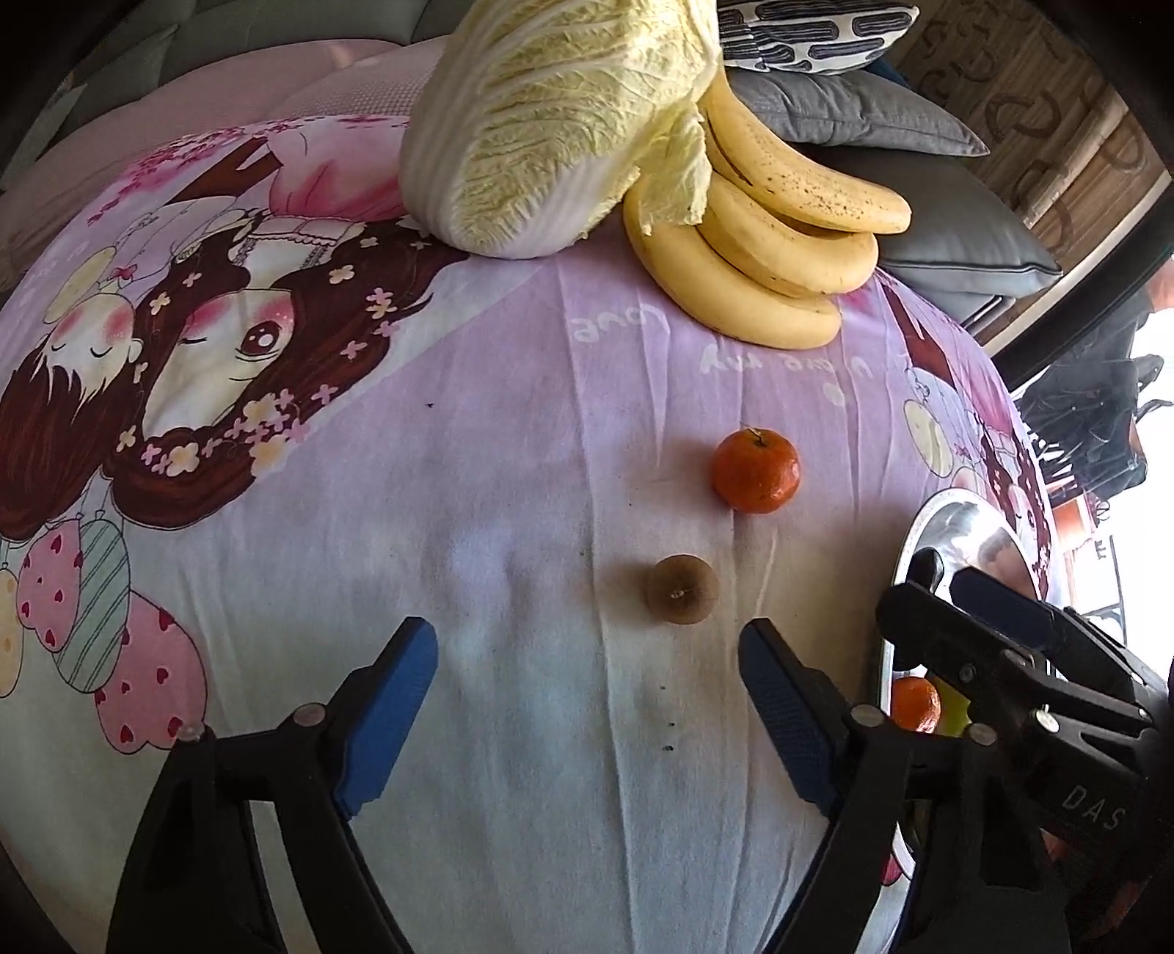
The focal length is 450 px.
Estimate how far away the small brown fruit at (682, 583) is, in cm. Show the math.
True size ≈ 2.4 cm
Endpoints: (682, 554), (682, 624)
Size in the image = 624 - 554 = 70 px
Depth = focal length · true size / size in the image = 450 · 2.4 / 70 = 15.4 cm
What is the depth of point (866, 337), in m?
0.274
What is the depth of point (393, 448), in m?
0.151
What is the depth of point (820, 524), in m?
0.191
